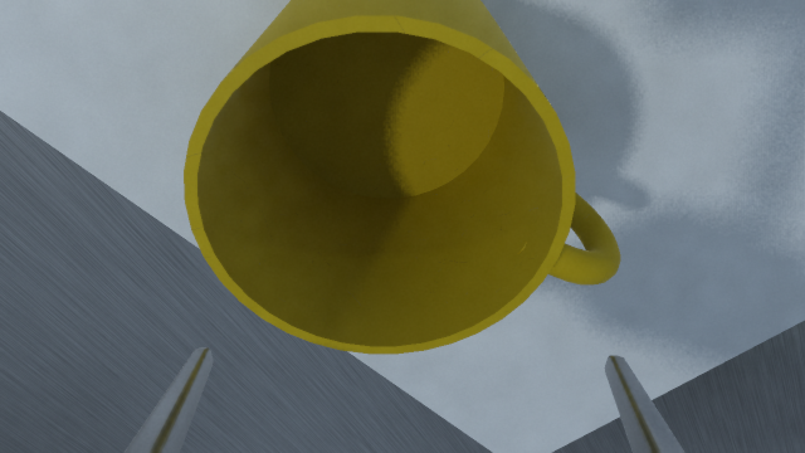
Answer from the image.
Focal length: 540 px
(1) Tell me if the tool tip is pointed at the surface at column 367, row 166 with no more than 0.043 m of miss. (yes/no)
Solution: Yes
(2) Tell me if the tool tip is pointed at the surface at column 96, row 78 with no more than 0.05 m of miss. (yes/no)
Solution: No
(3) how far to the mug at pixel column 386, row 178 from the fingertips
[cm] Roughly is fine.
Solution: 9 cm
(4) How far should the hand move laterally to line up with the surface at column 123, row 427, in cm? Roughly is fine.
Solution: Left by 16 cm
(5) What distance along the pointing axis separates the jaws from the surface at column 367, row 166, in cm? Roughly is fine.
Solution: 9 cm
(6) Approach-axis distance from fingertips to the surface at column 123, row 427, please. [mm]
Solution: 89 mm
